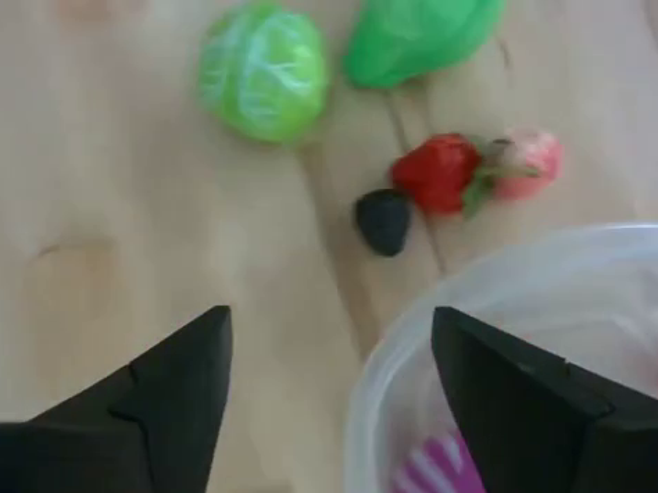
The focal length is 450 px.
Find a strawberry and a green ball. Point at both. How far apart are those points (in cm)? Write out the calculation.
Strawberry: at (432, 172), depth ~ 17.3 cm
Green ball: at (263, 61), depth ~ 15.6 cm
Difference across the image ~ 7.3 cm
Depth difference = 17.3 - 15.6 = 1.7 cm
Total distance = sqrt(difference across the image**2 + depth difference**2) = sqrt(7.3**2 + 1.7**2) = 7.5 cm
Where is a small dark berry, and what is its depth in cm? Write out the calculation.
Position in the image: (382, 215)
Edges: (382, 189), (382, 254)
Span in pixels = 254 - 189 = 65 px
Real span ~ 2.6 cm
Distance = focal length * real span / span in pixels = 450 * 2.6 / 65 = 18.0 cm
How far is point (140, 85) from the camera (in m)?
0.202
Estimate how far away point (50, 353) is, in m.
0.199
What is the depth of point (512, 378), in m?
0.076
